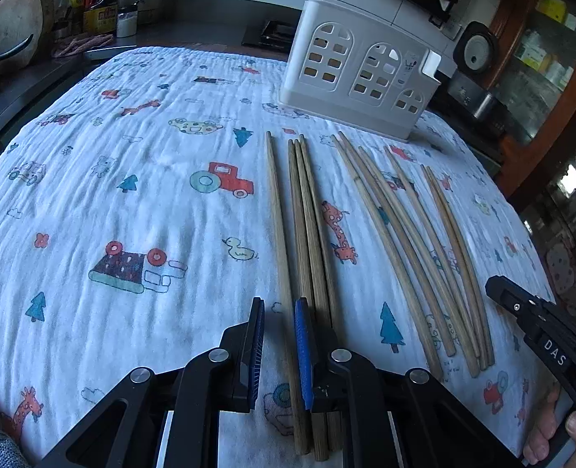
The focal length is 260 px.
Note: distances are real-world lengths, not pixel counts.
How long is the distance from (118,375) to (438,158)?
450 millimetres

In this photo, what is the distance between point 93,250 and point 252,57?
448mm

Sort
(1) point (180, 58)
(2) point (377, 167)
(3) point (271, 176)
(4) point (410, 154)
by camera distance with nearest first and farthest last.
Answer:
(3) point (271, 176) < (2) point (377, 167) < (4) point (410, 154) < (1) point (180, 58)

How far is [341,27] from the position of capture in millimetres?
204

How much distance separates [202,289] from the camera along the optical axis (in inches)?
5.03

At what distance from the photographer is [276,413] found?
3.92 inches

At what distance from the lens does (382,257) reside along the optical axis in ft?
0.58

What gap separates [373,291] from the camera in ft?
0.52

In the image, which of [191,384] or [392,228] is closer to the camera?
[191,384]

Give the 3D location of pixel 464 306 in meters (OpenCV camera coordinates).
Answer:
(0.142, 0.057, 0.164)

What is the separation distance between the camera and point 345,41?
217mm

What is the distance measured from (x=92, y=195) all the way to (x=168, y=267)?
85mm

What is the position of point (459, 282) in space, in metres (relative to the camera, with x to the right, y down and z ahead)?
(0.152, 0.042, 0.187)

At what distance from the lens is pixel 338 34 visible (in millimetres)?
212

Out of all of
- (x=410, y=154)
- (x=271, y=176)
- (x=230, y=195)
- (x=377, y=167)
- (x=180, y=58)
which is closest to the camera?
(x=230, y=195)

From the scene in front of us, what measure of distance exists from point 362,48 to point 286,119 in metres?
0.12

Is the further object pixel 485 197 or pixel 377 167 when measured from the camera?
pixel 485 197

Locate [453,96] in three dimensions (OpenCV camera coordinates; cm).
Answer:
(72.6, -60.7, 82.9)

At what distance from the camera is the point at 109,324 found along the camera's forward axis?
0.328 ft

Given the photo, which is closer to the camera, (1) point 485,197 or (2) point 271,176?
(2) point 271,176

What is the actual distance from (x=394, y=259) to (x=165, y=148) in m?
0.20

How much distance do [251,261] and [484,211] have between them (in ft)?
1.13

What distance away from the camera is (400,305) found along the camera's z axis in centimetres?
15.7
